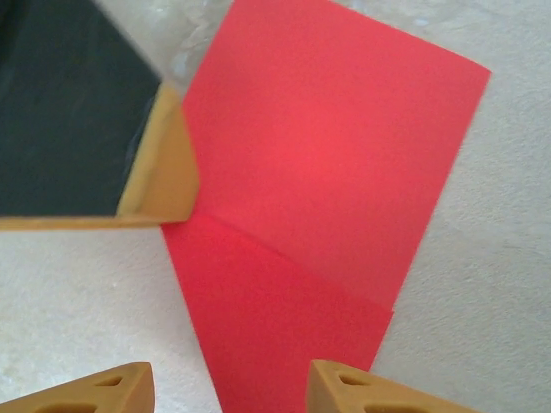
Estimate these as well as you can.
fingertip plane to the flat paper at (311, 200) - 7.6 centimeters
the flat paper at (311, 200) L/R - right
